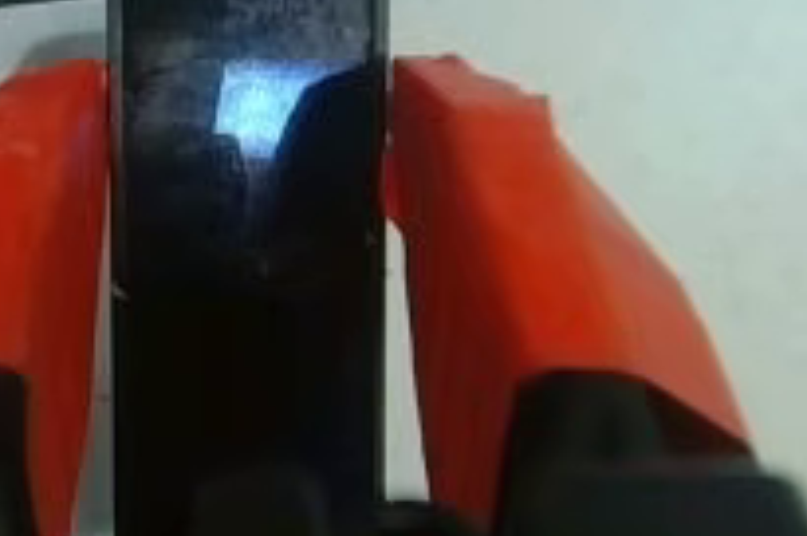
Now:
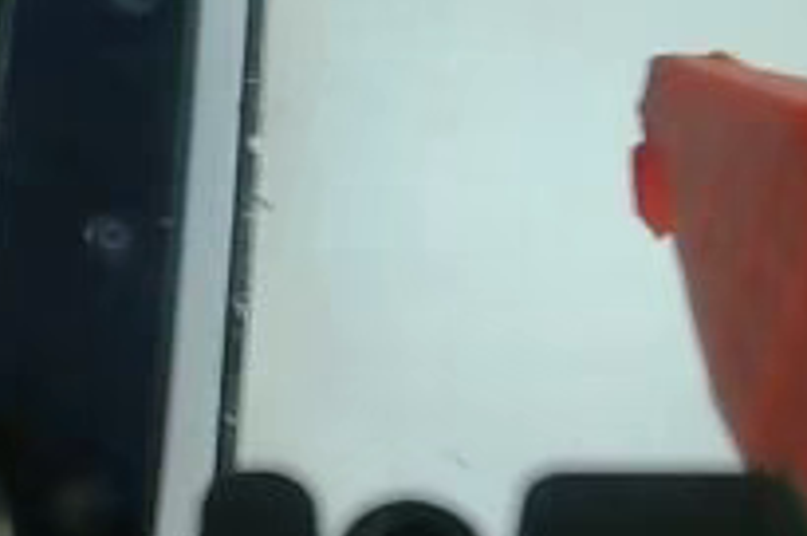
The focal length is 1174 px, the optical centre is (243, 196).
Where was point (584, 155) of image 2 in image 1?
[746, 114]
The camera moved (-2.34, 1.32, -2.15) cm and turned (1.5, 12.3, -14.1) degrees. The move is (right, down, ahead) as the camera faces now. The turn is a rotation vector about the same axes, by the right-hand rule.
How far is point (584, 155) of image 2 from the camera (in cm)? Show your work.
Match in image 1: (746, 114)
Lens distortion: small
Without the rotation = (746, 114) rotated by (-1.5, -12.3, 14.1) degrees = (472, 236)
Disparity in x = 472 - 584 = -112 px
Pixels from centre = 472 - 243 = 229 px
Depth = (focal length * move right - pixels from centre * move ahead) / disparity = (1174 * (-2.34) - 229 * (-2.15)) / (-112) = (-2747.16 - (-492.35)) / (-112) = -2254.81 / (-112) = 20.1 cm
